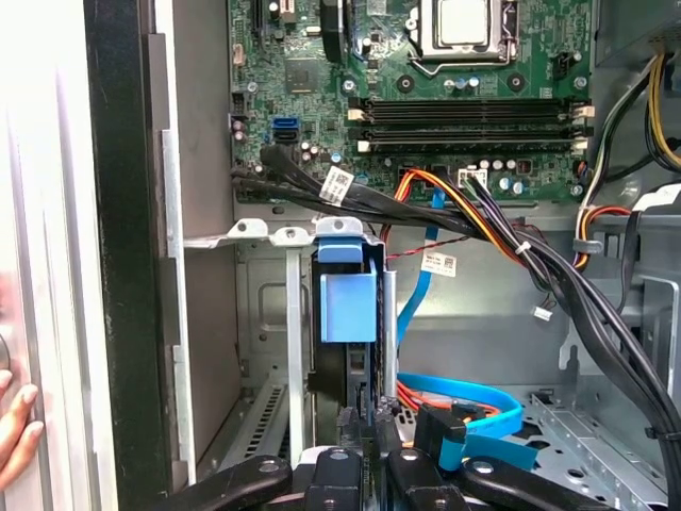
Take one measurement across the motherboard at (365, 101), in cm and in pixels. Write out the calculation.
Physical size ≈ 23.6 cm
Edges: (232, 101), (588, 101)
Apparent size = 588 − 232 = 356 px
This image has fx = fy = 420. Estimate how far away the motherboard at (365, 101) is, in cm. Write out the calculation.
Depth = focal length × physical size ÷ apparent size = 420 × 23.6 ÷ 356 = 27.8 cm
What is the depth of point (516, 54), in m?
0.281
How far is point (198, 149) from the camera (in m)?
0.227
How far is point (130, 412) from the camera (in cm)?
14.8
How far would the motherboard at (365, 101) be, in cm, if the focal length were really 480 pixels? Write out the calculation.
Depth = focal length × physical size ÷ apparent size = 480 × 23.6 ÷ 356 = 31.8 cm
